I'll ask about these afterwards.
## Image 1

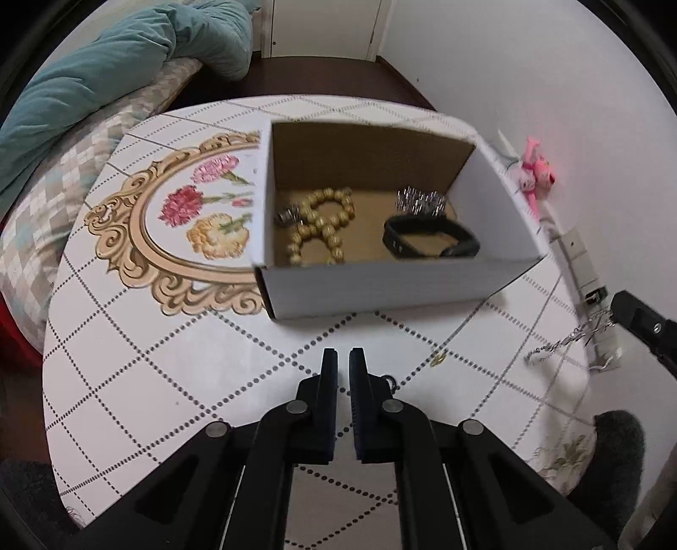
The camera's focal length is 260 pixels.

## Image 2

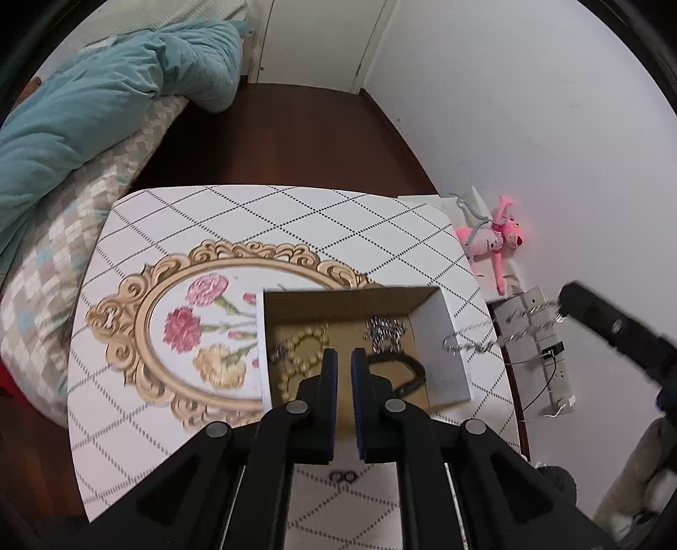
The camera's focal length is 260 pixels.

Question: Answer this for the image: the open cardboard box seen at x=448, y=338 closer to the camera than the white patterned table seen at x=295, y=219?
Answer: yep

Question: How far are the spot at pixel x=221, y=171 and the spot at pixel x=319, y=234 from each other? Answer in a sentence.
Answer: distance from the spot at pixel x=221, y=171 to the spot at pixel x=319, y=234 is roughly 0.887 m

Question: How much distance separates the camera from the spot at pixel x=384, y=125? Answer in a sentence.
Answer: The z-distance from the camera to the spot at pixel x=384, y=125 is 1.509 m.

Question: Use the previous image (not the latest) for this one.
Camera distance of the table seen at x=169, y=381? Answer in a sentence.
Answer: Relative to the camera, the table seen at x=169, y=381 sits at a depth of 0.136 m.

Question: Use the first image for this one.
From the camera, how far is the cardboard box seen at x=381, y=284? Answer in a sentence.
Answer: The camera is separated from the cardboard box seen at x=381, y=284 by 0.134 m.

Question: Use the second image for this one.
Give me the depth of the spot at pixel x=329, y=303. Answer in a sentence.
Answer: The spot at pixel x=329, y=303 lies at roughly 0.239 m from the camera.

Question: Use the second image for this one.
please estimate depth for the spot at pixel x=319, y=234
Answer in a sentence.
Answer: Along the camera's viewing axis, the spot at pixel x=319, y=234 is 0.334 m out.

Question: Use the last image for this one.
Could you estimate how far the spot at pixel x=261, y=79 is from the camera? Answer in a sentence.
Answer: Along the camera's viewing axis, the spot at pixel x=261, y=79 is 1.502 m out.

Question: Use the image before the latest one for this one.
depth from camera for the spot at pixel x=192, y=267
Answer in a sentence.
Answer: The spot at pixel x=192, y=267 appears at a camera distance of 0.171 m.

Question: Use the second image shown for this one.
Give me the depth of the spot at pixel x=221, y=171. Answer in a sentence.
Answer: The z-distance from the camera to the spot at pixel x=221, y=171 is 0.944 m.

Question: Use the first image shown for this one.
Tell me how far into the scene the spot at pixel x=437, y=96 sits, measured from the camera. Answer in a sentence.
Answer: The spot at pixel x=437, y=96 is at a depth of 1.049 m.

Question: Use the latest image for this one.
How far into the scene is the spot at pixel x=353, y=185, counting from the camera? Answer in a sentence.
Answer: From the look of it, the spot at pixel x=353, y=185 is 1.114 m from the camera.

